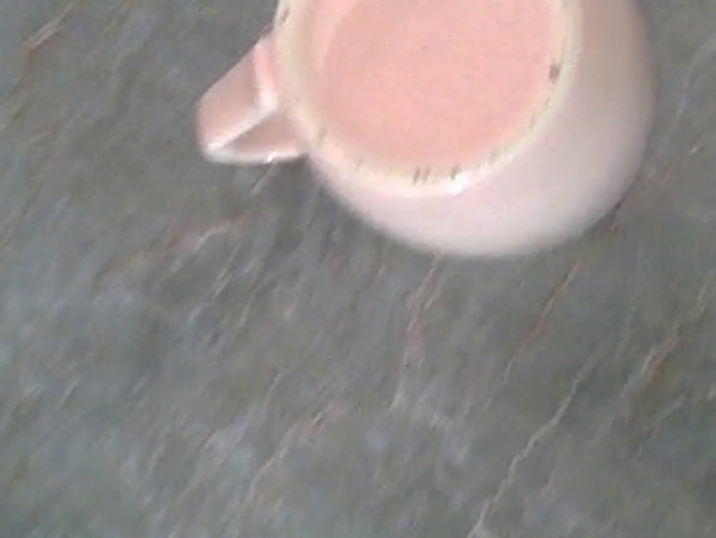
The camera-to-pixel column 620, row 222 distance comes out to 24.3 cm.
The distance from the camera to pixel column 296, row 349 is 27.1 cm.
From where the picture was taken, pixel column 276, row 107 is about 17.8 cm away.
